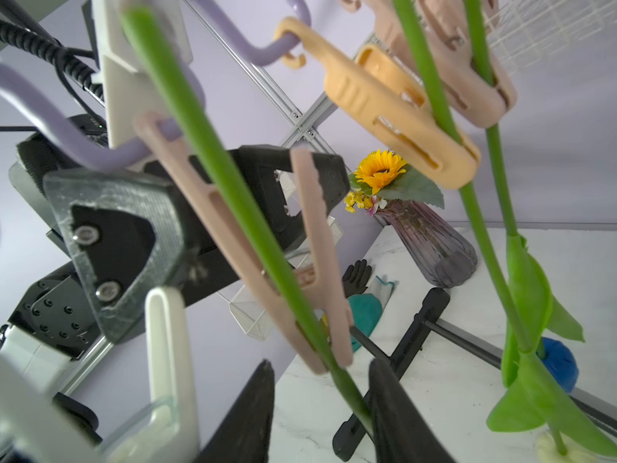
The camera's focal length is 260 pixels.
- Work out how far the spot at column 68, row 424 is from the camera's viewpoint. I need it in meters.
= 0.073
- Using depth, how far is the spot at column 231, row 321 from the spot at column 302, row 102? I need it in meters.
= 0.582
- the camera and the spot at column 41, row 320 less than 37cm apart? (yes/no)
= yes
